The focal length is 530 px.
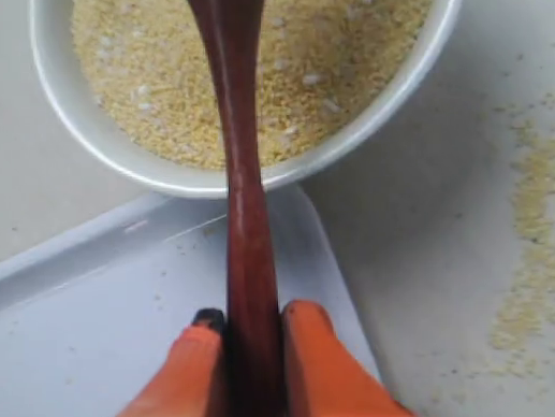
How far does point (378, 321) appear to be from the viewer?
0.577 ft

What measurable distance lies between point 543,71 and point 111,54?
0.440 ft

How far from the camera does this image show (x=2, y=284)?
0.21 meters

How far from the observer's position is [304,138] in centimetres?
14.4

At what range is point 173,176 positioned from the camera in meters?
0.15

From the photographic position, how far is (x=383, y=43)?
0.450 feet

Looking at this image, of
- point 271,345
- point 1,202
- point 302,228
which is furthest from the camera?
point 1,202

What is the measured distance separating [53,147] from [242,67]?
0.450 feet

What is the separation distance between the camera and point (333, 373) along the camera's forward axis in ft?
0.29

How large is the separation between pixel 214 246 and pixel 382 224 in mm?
60

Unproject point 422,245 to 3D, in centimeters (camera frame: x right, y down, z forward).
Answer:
(4.7, 1.2, 17.5)

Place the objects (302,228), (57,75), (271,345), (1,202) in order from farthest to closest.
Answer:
1. (1,202)
2. (302,228)
3. (57,75)
4. (271,345)

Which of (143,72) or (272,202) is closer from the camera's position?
(143,72)

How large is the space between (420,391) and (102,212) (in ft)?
0.44

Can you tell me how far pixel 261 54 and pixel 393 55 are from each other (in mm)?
35

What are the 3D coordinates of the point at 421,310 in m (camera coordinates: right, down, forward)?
(0.046, 0.032, 0.173)

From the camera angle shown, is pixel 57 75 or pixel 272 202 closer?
pixel 57 75

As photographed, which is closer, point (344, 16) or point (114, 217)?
point (344, 16)

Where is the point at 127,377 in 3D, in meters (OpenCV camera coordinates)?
(-0.056, 0.063, 0.196)

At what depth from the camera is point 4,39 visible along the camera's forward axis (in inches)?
9.13

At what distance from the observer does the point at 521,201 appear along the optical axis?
6.62 inches

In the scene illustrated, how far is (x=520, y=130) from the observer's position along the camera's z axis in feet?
0.56

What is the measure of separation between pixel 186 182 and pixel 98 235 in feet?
0.23
